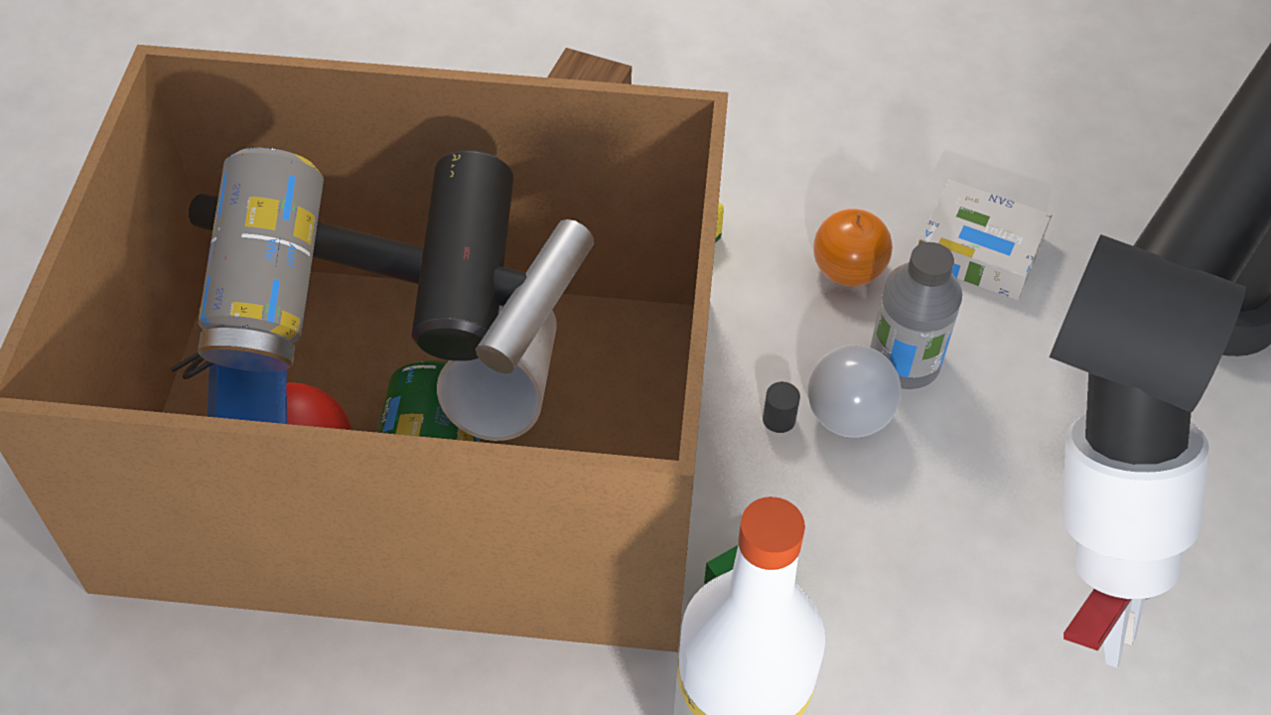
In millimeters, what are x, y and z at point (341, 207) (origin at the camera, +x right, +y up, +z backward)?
(-219, 112, -1089)

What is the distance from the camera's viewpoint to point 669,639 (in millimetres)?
955

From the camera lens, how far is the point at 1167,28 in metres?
1.35

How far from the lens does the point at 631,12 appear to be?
1348 mm

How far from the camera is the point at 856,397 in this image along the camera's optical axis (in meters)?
1.02

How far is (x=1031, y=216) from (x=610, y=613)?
488 mm

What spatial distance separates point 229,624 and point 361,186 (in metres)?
0.32

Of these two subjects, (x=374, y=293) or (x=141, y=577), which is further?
(x=374, y=293)

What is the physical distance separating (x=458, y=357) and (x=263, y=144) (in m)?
0.24

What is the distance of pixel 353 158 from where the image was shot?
1.04 metres

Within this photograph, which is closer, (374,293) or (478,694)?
(478,694)

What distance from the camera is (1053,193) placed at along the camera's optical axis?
1.22 metres

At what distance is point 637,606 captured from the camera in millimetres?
922

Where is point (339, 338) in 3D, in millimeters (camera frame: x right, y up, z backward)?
(-226, 15, -1116)

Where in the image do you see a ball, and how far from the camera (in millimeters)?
(854, 390), 1023 millimeters

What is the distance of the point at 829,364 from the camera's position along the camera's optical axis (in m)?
1.04

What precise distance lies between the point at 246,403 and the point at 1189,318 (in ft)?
1.85

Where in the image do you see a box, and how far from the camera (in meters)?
[987, 236], 1.151 meters

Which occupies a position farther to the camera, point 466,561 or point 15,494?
point 15,494
